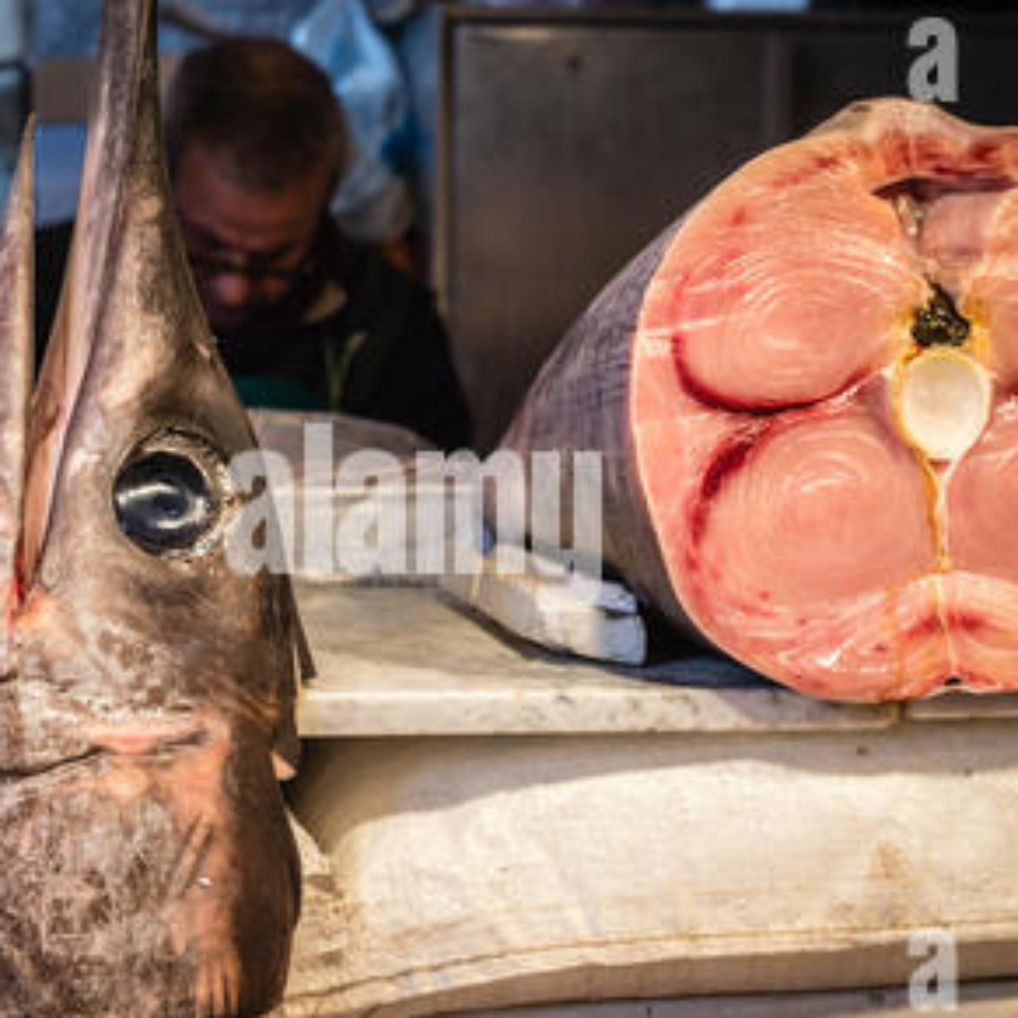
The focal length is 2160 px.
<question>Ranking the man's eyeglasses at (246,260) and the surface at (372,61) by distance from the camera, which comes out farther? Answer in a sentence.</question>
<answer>Of the two, the man's eyeglasses at (246,260) and the surface at (372,61), the farther is the surface at (372,61).</answer>
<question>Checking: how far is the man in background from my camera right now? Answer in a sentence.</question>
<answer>The man in background has a depth from the camera of 2.11 m.</answer>
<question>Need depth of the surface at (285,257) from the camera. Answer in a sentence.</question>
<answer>The range from the camera to the surface at (285,257) is 2.10 m.</answer>
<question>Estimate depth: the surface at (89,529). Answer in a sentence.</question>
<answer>The surface at (89,529) appears at a camera distance of 1.20 m.</answer>
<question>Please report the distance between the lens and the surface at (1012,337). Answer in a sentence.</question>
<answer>Relative to the camera, the surface at (1012,337) sits at a depth of 1.30 m.</answer>
